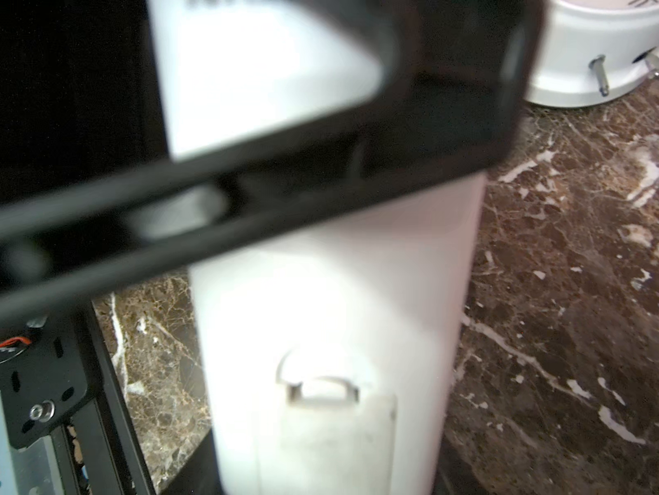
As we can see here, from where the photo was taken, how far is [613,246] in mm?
171

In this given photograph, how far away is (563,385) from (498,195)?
0.11m

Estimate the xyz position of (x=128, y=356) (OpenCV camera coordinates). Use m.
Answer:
(-0.153, 0.077, 0.204)

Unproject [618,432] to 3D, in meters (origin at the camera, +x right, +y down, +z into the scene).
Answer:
(0.151, 0.090, 0.145)

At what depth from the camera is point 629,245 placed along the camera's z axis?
6.67 inches

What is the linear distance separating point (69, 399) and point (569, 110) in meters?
0.40

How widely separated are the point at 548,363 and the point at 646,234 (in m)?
0.09

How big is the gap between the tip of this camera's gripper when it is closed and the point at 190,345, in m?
0.14

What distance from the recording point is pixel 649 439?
0.14 m

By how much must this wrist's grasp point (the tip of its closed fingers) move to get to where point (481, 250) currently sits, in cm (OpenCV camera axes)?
(10.2, -5.1, 9.0)

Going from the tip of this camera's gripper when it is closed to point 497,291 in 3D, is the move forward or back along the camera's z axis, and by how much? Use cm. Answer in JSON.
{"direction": "forward", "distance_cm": 8.1}

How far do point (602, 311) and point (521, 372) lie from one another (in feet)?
0.19

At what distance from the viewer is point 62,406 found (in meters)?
0.19

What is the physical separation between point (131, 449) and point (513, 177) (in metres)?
0.32

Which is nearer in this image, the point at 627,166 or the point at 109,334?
the point at 627,166

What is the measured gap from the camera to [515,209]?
18.7 cm

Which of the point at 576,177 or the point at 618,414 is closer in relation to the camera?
the point at 618,414

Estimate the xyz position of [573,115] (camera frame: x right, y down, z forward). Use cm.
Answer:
(16.8, -8.5, 19.8)

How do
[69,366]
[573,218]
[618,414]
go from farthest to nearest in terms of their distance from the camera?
[69,366], [573,218], [618,414]

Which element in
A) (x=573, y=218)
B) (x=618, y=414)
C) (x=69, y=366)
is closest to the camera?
(x=618, y=414)

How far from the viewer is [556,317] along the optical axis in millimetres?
165

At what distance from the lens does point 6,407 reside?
200mm

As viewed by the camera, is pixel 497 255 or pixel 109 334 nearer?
pixel 497 255

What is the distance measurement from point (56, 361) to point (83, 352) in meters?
0.02

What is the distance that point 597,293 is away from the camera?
0.17m

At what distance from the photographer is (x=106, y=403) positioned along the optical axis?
198mm

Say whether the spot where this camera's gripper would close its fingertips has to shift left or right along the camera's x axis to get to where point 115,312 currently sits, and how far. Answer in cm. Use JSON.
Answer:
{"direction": "left", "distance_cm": 16.8}
